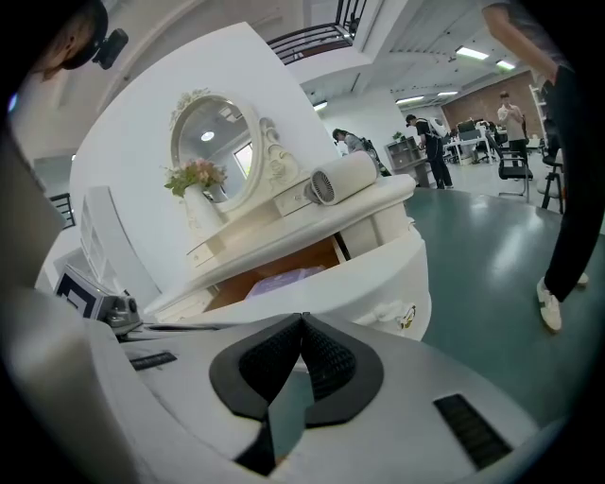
Query: Pixel (x=261, y=227) vs pixel (x=390, y=187): is the first one nearer the camera? Reply YES or NO.
Result: NO
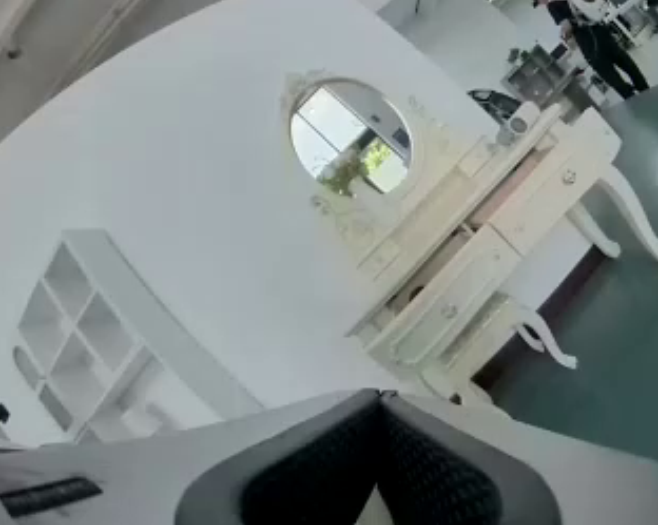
Query: Pixel (x=572, y=165) vs pixel (x=589, y=401): is the first one nearer the camera? Reply YES or NO.
Result: YES
